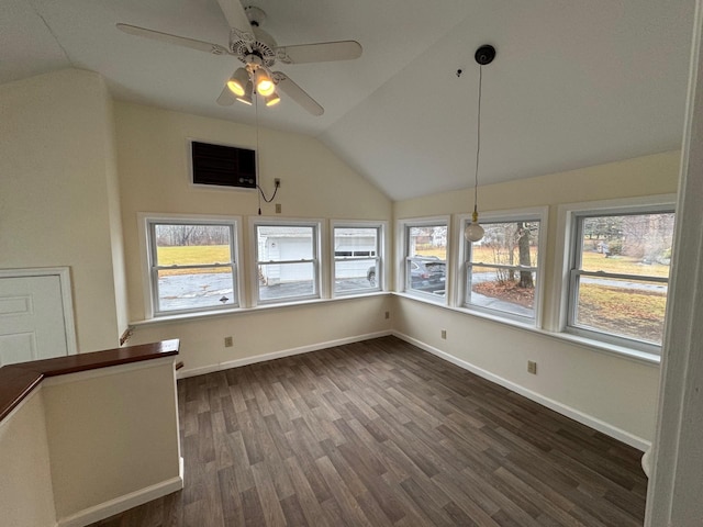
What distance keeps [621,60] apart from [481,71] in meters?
0.80

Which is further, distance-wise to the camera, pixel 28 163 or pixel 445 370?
pixel 445 370

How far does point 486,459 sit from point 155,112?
14.3 ft

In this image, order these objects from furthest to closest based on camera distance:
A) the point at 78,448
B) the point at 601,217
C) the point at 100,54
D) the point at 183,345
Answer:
the point at 183,345, the point at 601,217, the point at 100,54, the point at 78,448

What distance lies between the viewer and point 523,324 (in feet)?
9.74

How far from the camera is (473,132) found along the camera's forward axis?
2656 millimetres

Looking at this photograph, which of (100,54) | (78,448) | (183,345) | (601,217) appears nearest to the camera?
(78,448)

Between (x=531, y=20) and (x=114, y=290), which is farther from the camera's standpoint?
(x=114, y=290)

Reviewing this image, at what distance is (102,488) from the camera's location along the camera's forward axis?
167 cm

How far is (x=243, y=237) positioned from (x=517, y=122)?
306cm

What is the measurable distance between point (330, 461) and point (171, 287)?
8.40 ft

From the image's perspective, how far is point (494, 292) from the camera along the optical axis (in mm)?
3416

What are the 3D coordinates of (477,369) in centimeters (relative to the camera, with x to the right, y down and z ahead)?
(148, 125, 339)

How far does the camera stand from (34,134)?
2203 millimetres

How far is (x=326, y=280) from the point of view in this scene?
13.6 ft

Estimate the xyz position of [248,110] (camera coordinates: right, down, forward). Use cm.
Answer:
(-110, -164, 307)

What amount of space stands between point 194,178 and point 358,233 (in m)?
2.32

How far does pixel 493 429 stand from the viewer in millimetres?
2438

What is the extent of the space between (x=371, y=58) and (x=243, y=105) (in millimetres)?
1468

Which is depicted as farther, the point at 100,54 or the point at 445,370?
the point at 445,370

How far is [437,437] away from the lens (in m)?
2.35

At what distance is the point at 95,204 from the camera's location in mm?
2422

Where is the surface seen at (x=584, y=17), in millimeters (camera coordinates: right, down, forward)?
(1313, -1387, 1616)
